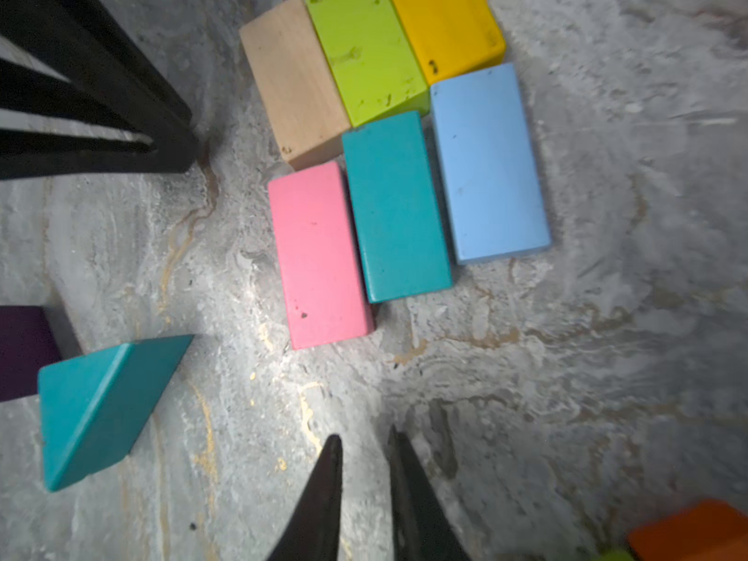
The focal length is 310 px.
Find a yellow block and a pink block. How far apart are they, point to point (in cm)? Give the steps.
Yellow block: at (453, 32), depth ≈ 11.3 cm
Pink block: at (328, 310), depth ≈ 10.9 cm
Gap across the image ≈ 10.4 cm
Depth gap = 11.3 − 10.9 = 0.4 cm
Straight-line distance = √(gap across the image² + depth gap²) = √(10.4² + 0.4²) = 10.4 cm
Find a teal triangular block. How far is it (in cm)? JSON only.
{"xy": [100, 390], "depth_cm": 10.7}
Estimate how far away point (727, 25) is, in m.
0.11
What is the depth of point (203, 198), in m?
0.14
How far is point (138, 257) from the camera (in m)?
0.14
